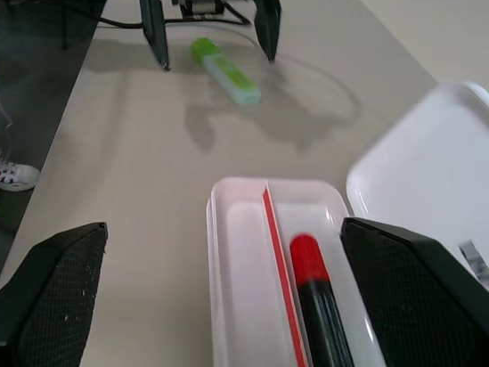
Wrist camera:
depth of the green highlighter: 34 cm
